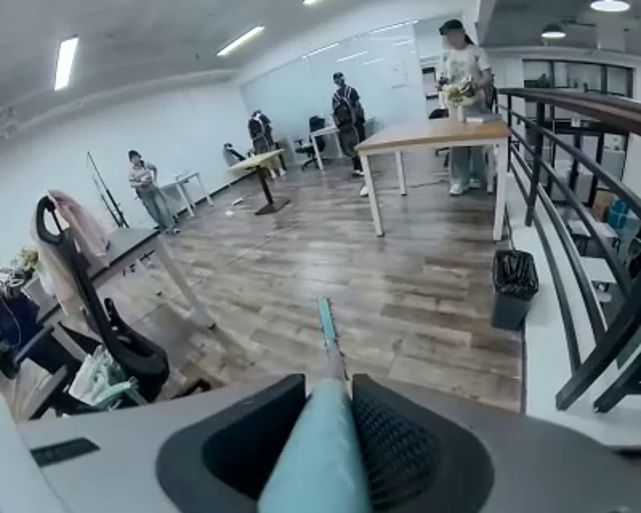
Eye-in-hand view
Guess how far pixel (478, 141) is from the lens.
Around 1.21 m
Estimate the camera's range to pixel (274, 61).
Around 4.69 m
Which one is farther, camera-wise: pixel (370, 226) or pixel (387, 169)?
Pixel (387, 169)
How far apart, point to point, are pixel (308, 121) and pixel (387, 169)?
Around 2.73 m
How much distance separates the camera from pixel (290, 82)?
Around 4.83 m
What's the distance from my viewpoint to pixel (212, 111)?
Around 5.26 m
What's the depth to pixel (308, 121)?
Around 5.18 m
